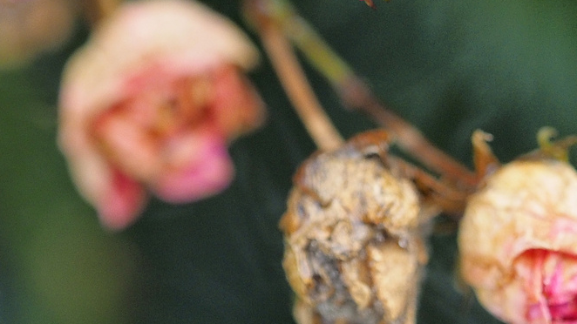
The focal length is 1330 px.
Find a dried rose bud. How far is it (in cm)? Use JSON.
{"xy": [156, 104], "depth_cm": 14.5}
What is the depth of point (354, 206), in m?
0.121
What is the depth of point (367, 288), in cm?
12.2
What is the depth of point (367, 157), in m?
0.123
